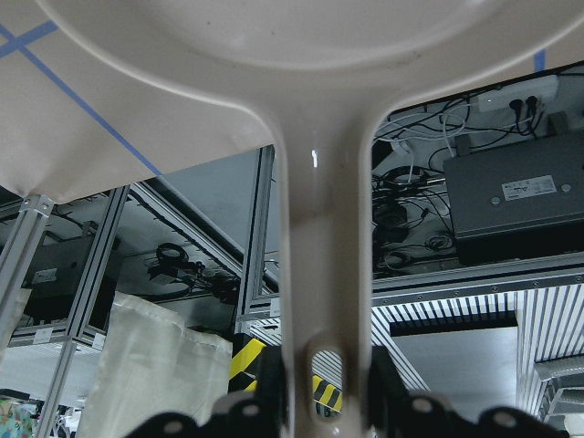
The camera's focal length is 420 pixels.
Along the viewing direction, how far away is the surface at [117, 32]? Answer in a sentence.
Answer: It's roughly 14.0 centimeters from the lens.
Which of these two is further from the camera: the surface at [392, 135], the surface at [345, 358]? Answer in a sentence.
Answer: I think the surface at [392, 135].
Give me the range from the camera to the surface at [557, 301]. Tell me briefly.
Answer: Approximately 92.2 centimeters.
The surface at [450, 76] — depth? Tell me briefly.
Answer: 14.4 centimeters from the camera.
I'm trying to tell which is farther from the camera, the surface at [169, 168] or the surface at [419, 99]. Answer in a sentence.
Answer: The surface at [169, 168] is further away.
